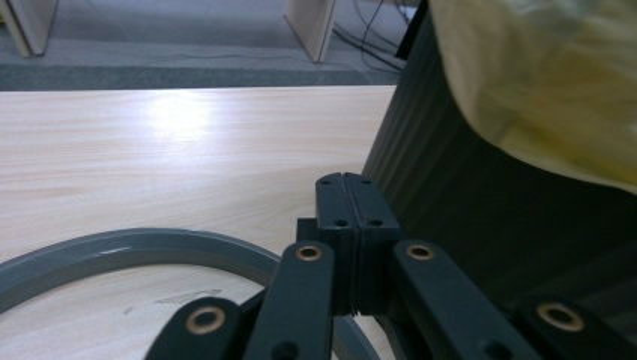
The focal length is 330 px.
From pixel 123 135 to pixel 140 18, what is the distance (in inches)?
66.57

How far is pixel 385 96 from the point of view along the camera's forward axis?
1.293ft

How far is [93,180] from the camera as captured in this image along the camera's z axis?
0.23m

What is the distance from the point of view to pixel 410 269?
0.07 meters

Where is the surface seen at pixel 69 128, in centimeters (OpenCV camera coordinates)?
(-19.3, -4.1, 25.2)

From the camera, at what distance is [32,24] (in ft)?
3.95

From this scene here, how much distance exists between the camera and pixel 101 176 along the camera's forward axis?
230 millimetres

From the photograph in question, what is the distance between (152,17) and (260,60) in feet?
1.96

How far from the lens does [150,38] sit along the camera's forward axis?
1493 mm

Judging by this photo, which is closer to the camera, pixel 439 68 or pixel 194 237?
pixel 439 68

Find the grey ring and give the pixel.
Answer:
[113,251]

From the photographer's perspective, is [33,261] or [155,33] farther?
[155,33]

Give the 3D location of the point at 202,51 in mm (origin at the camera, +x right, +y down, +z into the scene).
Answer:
(-543, -605, 1521)

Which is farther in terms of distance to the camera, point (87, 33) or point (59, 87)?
point (87, 33)

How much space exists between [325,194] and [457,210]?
92 millimetres

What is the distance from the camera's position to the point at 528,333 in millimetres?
54

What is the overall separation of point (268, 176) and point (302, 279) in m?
0.21

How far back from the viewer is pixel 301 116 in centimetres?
33.0
